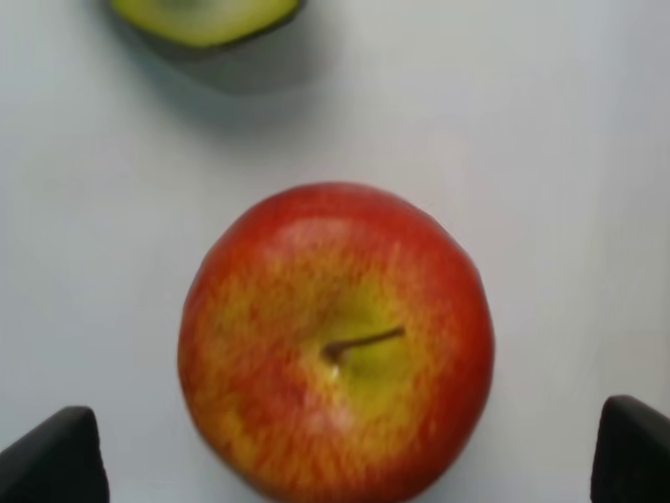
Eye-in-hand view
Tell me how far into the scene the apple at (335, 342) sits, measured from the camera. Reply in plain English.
The z-distance from the camera to the apple at (335, 342) is 14.1 centimeters.
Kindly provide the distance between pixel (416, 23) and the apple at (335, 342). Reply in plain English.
Pixel (416, 23) and the apple at (335, 342) are 10.9 centimeters apart.
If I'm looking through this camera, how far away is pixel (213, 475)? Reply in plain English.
The camera's distance to pixel (213, 475) comes out to 21.4 centimeters.
